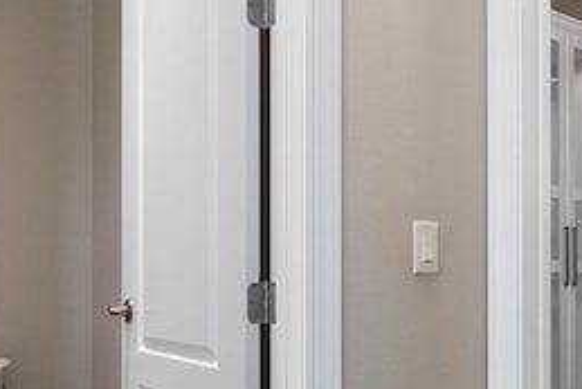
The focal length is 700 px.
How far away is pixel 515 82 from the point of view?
5.39 ft

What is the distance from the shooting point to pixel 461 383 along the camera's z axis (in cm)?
158

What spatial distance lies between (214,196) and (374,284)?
40 cm

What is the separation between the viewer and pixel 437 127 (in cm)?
160

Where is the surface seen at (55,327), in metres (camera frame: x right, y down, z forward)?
(-0.92, 0.53, 2.81)

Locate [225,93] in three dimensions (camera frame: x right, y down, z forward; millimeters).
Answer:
(-133, -210, 1556)

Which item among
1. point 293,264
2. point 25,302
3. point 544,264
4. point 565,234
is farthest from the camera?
point 565,234

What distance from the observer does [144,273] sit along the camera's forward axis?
1.92 meters

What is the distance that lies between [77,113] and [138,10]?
0.97 meters

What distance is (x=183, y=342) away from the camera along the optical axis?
5.49 ft

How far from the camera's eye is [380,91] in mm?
1523

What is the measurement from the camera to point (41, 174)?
2.86m

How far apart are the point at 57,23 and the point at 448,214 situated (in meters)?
1.99

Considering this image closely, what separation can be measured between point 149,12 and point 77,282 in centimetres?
128

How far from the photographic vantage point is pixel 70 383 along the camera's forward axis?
2822 millimetres

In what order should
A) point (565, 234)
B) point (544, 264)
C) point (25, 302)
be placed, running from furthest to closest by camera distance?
point (565, 234) > point (25, 302) > point (544, 264)

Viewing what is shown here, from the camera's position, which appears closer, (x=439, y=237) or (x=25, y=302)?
(x=439, y=237)

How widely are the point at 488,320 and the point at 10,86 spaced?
206 cm

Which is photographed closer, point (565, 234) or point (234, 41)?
point (234, 41)

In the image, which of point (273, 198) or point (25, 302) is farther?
point (25, 302)

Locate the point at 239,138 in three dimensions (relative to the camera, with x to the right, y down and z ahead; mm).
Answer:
(-102, -111, 1500)

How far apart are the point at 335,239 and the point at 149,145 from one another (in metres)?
0.76

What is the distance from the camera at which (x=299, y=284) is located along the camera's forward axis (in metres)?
1.36
